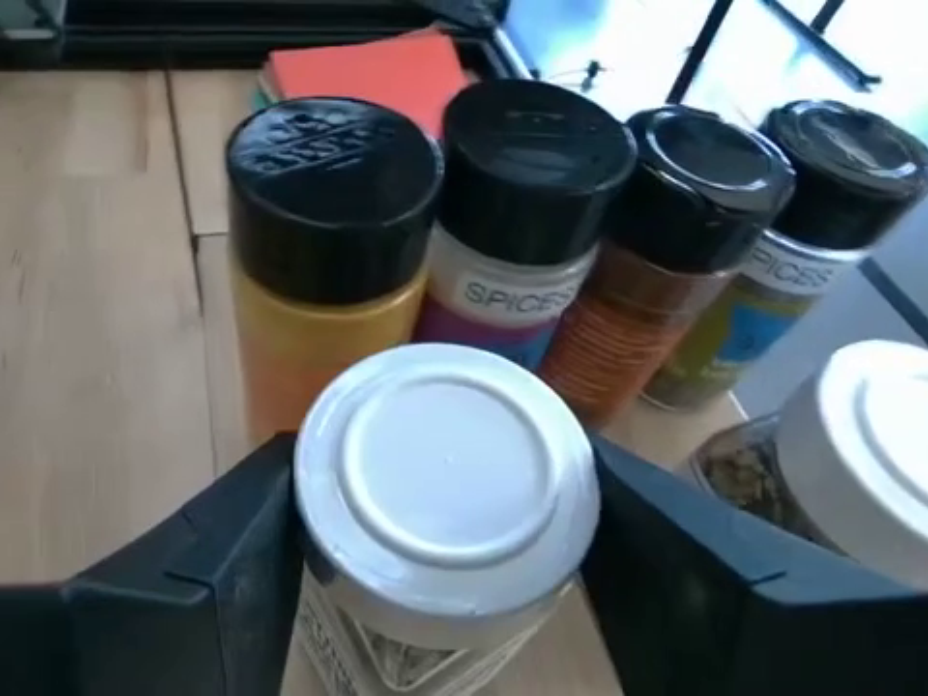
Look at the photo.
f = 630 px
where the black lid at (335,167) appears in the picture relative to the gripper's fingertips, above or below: Above
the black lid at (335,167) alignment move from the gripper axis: Left by 1.9 cm, then up by 4.6 cm
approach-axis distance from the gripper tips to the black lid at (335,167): 3.4 cm
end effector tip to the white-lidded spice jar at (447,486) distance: 2.1 cm
